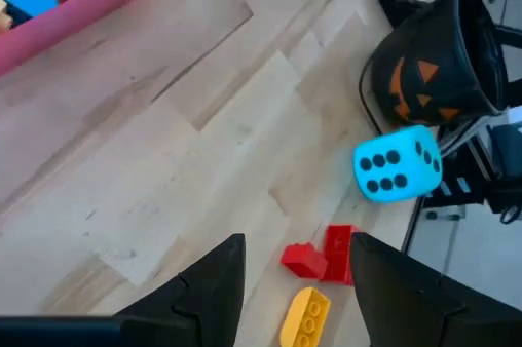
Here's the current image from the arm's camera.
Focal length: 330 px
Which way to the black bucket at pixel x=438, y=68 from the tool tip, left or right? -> right
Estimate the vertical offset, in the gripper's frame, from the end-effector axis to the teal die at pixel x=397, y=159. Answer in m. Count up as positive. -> -0.045
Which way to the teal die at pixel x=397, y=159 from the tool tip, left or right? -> right
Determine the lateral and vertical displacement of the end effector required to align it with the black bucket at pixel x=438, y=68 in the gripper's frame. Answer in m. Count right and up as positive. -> [0.190, 0.055]
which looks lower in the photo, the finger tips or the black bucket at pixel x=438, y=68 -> the finger tips
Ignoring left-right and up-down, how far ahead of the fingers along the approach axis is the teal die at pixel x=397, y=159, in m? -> 0.276
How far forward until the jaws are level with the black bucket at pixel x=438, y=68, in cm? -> 32.9
